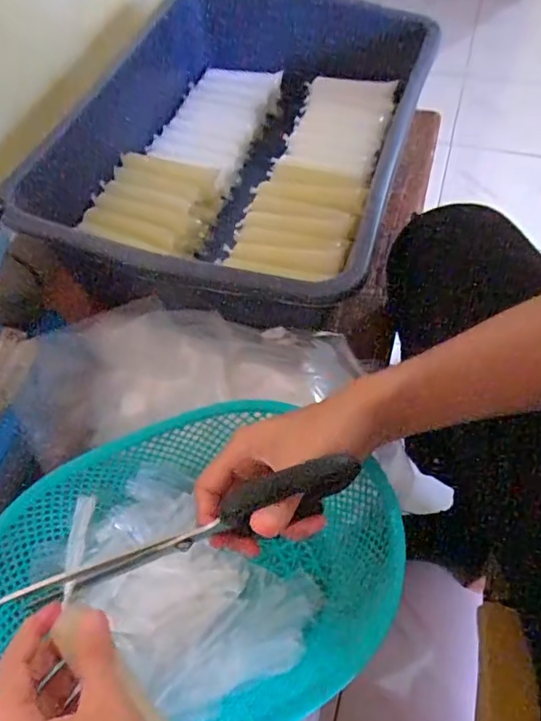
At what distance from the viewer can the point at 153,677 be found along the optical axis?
37.6 cm

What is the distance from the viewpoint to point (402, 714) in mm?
634

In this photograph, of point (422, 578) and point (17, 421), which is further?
point (422, 578)

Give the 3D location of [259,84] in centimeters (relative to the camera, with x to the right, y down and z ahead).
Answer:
(-1.6, -40.6, 79.4)

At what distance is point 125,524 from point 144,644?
0.093 meters

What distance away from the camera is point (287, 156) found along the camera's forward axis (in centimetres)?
68.0

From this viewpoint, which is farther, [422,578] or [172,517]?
[422,578]

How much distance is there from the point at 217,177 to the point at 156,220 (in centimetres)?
12.3

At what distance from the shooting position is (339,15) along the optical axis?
757 millimetres

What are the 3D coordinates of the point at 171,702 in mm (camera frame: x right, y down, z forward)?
(-72, 252, 367)

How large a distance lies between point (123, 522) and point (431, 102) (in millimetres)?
1601

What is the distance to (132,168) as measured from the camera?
66.0 centimetres

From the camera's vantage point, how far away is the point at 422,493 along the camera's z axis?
2.262ft

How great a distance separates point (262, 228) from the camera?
0.554 metres

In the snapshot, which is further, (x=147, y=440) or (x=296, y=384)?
(x=296, y=384)

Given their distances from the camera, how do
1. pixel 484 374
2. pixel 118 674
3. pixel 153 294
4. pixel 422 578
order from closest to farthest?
pixel 118 674 → pixel 484 374 → pixel 153 294 → pixel 422 578

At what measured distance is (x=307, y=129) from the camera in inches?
27.70

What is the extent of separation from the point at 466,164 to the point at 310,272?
0.968 metres

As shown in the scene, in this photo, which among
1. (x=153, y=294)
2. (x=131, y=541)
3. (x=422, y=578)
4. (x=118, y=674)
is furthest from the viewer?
(x=422, y=578)

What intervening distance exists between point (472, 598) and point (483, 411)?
438 millimetres

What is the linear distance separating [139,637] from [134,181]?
0.507m

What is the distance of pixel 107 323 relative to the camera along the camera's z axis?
1.573ft

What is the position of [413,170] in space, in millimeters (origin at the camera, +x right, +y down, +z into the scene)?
(199, -265, 751)
